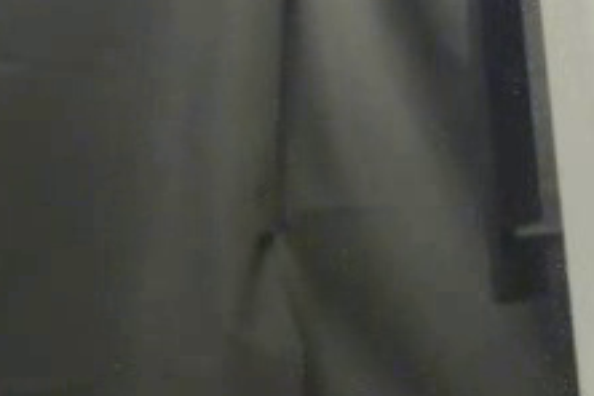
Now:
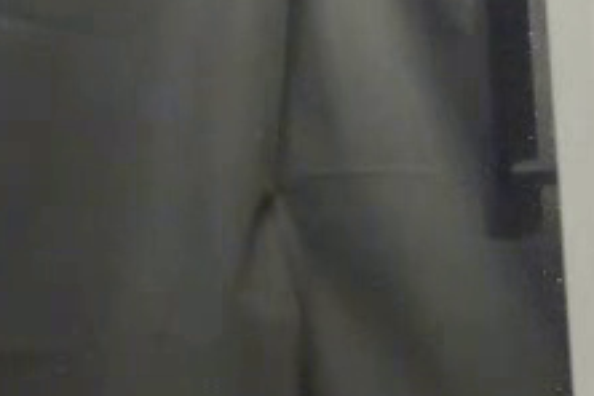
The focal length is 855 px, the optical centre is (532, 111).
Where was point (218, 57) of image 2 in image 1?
[212, 92]
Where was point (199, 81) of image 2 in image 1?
[194, 117]
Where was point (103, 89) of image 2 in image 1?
[98, 128]
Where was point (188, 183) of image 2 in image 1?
[187, 220]
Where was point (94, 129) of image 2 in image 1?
[92, 169]
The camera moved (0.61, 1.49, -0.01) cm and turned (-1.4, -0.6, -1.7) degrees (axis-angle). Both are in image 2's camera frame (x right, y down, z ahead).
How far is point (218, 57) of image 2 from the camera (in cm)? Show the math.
In image 1: (212, 92)
Lens distortion: too large to triangulate
Depth by eye ~ 113.7 cm
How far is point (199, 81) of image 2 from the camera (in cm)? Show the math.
In image 1: (194, 117)
Lens distortion: too large to triangulate
Depth by eye ~ 110.0 cm
